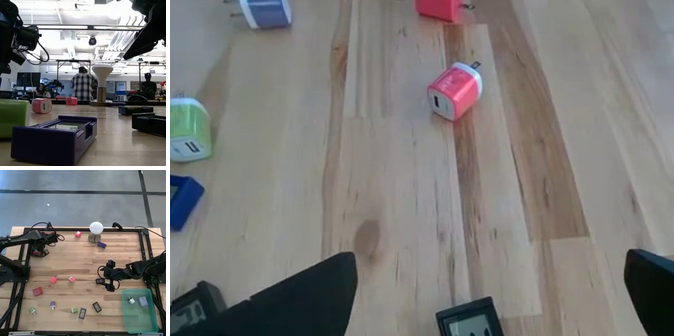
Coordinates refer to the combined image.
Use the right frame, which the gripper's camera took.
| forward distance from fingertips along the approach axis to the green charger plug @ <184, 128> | 155 mm |
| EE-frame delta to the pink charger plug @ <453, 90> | 19 mm left, then 35 mm up, then 195 mm forward |
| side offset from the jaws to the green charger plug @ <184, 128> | 204 mm left |
